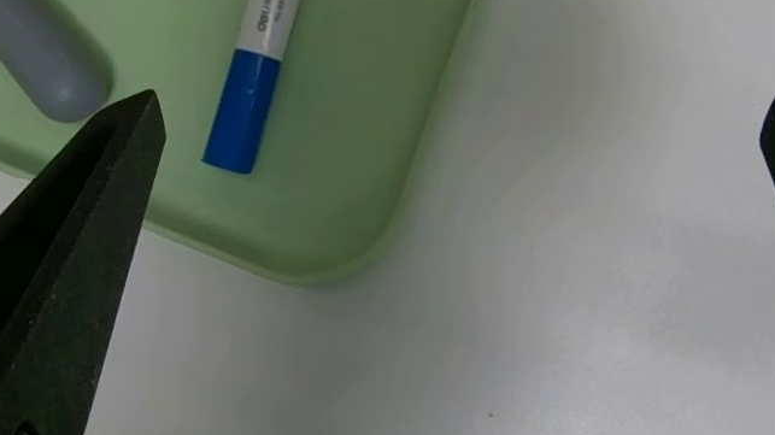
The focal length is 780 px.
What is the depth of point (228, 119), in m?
0.25
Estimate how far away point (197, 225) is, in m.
0.26
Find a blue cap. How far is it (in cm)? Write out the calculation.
Pixel: (254, 69)
Edge pixels: (226, 168), (258, 55)
Size in pixels = √((258 − 226)² + (168 − 55)²) = 117 px
True size ≈ 3.8 cm
Depth = focal length × true size ÷ size in pixels = 780 × 3.8 ÷ 117 = 25.3 cm
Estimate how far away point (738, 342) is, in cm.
24.1
